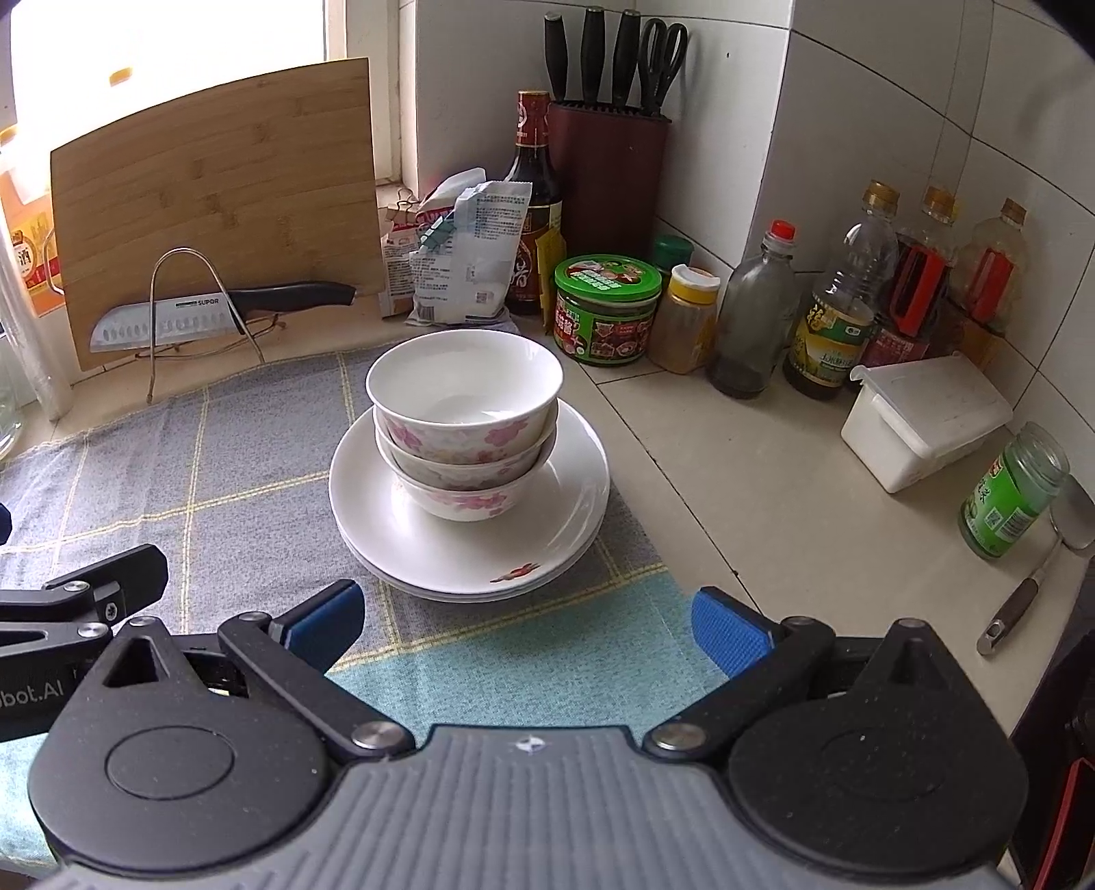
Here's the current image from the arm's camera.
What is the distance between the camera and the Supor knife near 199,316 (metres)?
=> 0.399 m
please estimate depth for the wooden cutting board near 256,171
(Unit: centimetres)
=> 36.7 cm
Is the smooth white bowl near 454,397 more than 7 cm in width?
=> yes
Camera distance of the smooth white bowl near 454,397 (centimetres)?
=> 30.8 cm
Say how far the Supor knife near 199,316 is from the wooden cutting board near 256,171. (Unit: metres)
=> 0.150 m
